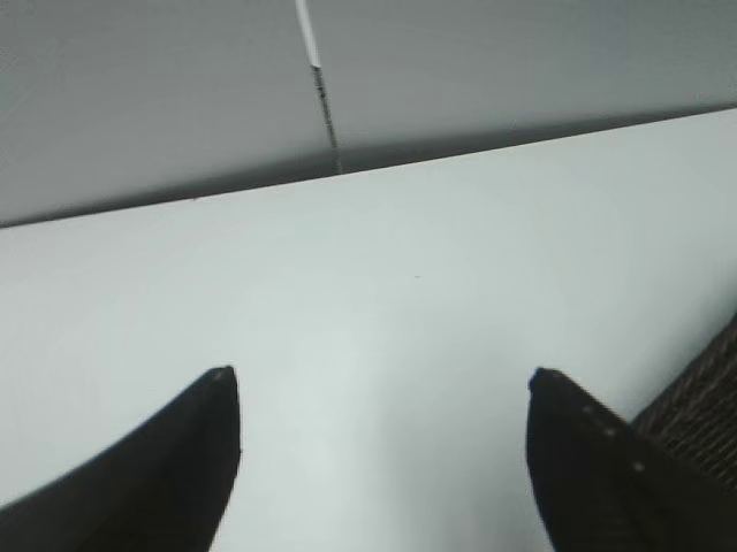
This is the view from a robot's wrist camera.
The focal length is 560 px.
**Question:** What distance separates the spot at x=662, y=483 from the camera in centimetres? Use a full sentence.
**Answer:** From where the picture was taken, the spot at x=662, y=483 is about 7.6 cm away.

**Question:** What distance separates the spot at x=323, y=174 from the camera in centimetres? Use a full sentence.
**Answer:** From where the picture was taken, the spot at x=323, y=174 is about 45.1 cm away.

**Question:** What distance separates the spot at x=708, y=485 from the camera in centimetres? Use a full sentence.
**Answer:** From where the picture was taken, the spot at x=708, y=485 is about 7.6 cm away.

